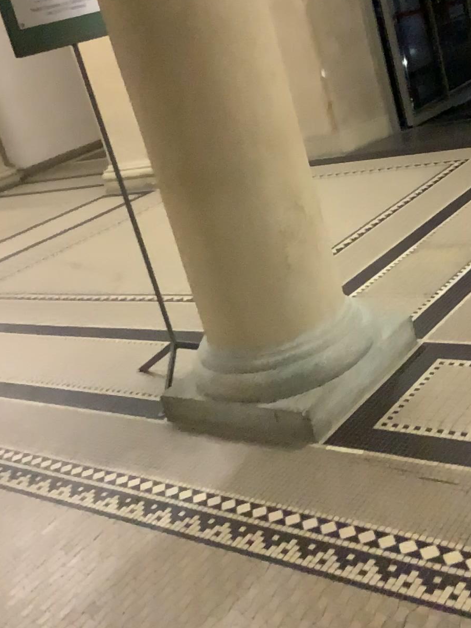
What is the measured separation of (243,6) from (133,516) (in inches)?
64.4

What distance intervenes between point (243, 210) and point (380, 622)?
134 centimetres

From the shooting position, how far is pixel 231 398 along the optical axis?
2.97 meters

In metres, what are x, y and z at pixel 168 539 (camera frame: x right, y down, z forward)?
(-0.19, 0.65, 2.51)

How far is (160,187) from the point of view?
2.82 metres

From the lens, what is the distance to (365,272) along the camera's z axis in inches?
162

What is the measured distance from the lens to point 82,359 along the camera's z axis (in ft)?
13.6

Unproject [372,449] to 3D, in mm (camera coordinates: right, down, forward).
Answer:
(428, 422, 2633)

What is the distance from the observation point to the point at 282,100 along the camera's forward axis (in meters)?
2.75

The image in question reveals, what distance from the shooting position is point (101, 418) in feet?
11.4

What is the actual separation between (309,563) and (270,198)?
1167 millimetres

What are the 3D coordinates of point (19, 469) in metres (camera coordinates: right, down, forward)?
(-0.80, 0.58, 3.23)

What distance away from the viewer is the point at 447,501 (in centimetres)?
228

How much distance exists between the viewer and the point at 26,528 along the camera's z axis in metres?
2.81

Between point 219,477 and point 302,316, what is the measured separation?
0.60 metres

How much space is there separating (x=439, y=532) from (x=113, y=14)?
5.94 ft

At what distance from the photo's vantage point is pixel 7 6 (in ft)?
9.69
